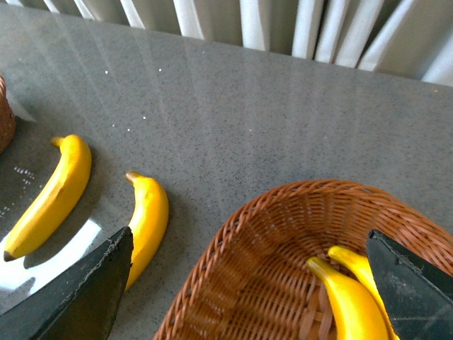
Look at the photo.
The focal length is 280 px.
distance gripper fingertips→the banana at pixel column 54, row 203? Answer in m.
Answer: 0.327 metres
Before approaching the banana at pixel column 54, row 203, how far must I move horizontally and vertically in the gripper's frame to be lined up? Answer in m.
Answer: left by 0.220 metres and down by 0.134 metres
